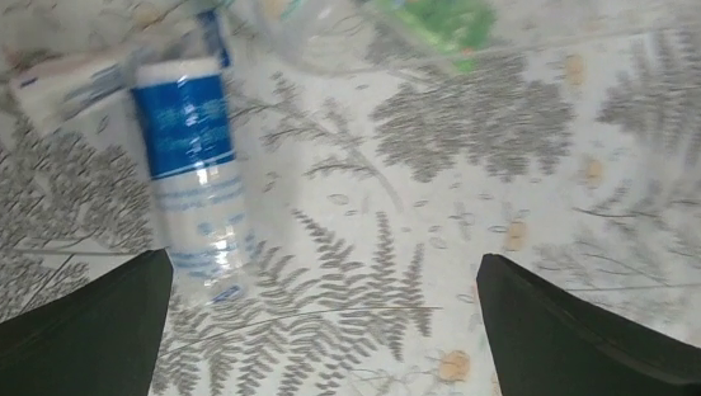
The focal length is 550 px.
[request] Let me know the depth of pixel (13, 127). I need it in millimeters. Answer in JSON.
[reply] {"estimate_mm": 205}
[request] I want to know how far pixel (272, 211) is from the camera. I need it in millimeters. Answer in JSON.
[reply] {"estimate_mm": 247}
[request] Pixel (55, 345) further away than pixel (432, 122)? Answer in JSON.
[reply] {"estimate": false}
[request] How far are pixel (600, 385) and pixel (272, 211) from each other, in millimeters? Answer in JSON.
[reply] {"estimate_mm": 179}
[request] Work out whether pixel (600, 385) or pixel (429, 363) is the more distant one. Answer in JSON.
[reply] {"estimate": "pixel (429, 363)"}
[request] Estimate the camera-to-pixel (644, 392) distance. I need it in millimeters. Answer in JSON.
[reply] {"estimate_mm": 73}
